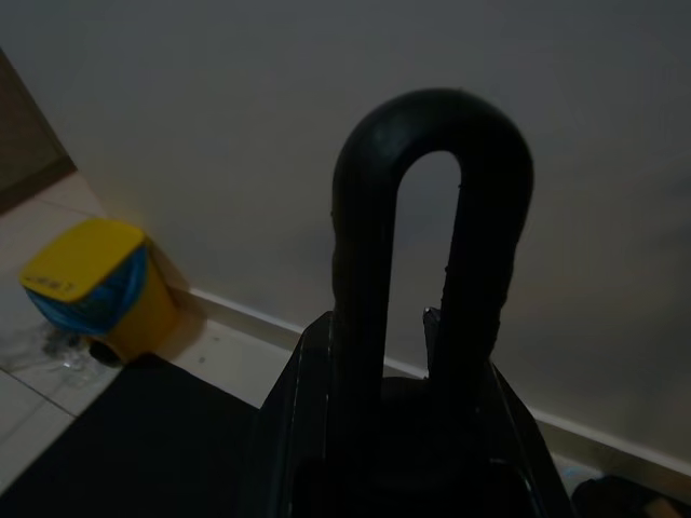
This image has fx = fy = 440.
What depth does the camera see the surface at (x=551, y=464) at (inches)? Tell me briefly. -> Somewhere near 2.7 inches.
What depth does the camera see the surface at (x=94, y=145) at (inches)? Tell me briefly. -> Somewhere near 33.2 inches.
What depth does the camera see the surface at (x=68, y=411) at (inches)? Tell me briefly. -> Somewhere near 37.4 inches.
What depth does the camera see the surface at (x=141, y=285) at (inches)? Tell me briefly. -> Somewhere near 37.9 inches.
